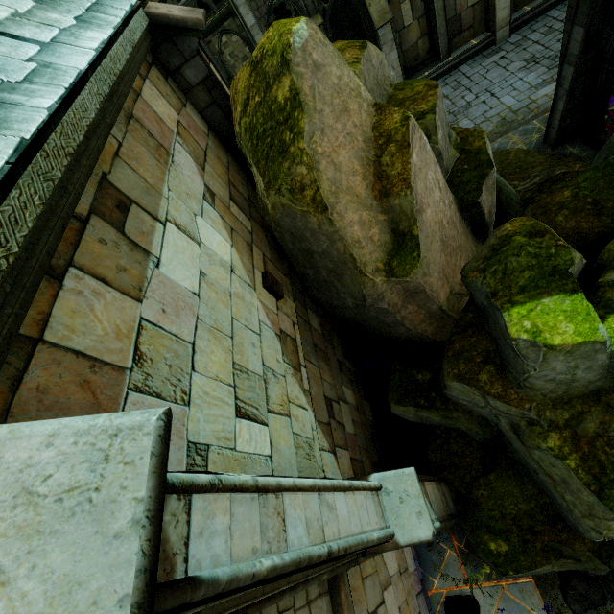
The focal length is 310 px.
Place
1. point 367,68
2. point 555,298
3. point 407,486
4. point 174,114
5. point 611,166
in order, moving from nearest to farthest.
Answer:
point 555,298 < point 407,486 < point 174,114 < point 367,68 < point 611,166

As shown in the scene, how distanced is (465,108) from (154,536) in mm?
21401

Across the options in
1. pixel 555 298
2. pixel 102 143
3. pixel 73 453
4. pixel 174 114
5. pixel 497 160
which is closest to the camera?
pixel 73 453

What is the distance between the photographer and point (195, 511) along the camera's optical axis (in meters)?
1.53

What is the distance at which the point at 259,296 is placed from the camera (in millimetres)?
4977

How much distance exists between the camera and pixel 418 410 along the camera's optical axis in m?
6.14

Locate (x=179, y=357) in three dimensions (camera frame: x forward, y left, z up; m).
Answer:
(2.89, 1.20, -0.47)

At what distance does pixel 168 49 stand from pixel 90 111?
3.54m

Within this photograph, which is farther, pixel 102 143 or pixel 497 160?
pixel 497 160

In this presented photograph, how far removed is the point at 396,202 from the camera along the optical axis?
4617 millimetres

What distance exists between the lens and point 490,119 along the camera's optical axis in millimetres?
15438

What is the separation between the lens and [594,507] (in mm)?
4137

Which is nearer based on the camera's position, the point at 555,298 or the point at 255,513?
the point at 255,513

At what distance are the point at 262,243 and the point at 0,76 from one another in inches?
160

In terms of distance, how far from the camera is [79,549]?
0.88m

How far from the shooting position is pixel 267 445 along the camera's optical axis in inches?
139

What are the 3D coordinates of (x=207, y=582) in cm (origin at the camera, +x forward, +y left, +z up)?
(140, 45, -126)

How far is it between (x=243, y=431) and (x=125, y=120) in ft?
12.7

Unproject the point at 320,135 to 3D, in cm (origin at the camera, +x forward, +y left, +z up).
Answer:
(424, -19, 236)

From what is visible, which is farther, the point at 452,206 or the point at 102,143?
the point at 452,206

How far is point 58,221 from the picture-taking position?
216cm

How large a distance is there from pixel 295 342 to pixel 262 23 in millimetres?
19021

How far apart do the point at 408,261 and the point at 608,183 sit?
16.7 ft
